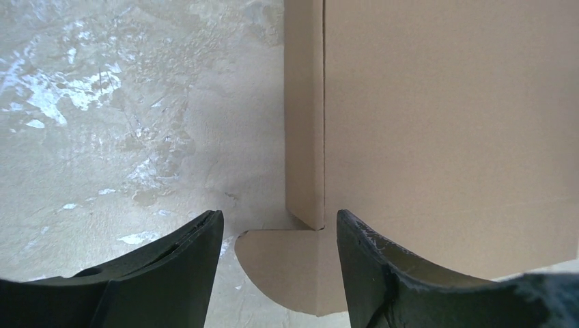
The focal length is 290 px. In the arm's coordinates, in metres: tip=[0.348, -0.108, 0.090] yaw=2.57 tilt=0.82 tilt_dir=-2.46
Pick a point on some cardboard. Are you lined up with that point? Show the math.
Cardboard: pixel (433, 85)
Spot straight below the gripper: (250, 194)
Offset right in the image ~ 0.109 m
Offset up in the image ~ 0.076 m
Image right, in the arm's axes = (cos(yaw), sin(yaw)) = (cos(2.57), sin(2.57)) = (-0.841, 0.541)
Image up, in the arm's axes = (-sin(yaw), cos(yaw)) = (-0.541, -0.841)
Move = offset right * image right + offset up * image up = 0.109 * (-0.841, 0.541) + 0.076 * (-0.541, -0.841) = (-0.133, -0.005) m
New position = tip + move = (0.348, -0.108) + (-0.133, -0.005) = (0.215, -0.113) m
Length of the move = sqrt((-0.133)**2 + (-0.005)**2) = 0.133 m
Lined up (within 0.02 m)? 0.133 >= 0.02, so no
